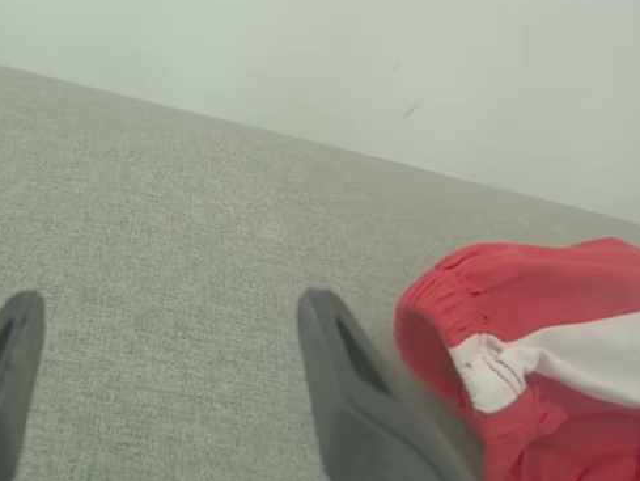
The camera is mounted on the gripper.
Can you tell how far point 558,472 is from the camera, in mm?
Close to 246 millimetres.
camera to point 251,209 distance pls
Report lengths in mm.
Looks like 332 millimetres.
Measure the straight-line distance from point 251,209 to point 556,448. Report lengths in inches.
About 6.8 inches, straight-line.
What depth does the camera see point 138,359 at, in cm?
Roughly 21.6 centimetres from the viewpoint.
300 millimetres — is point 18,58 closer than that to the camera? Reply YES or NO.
NO.
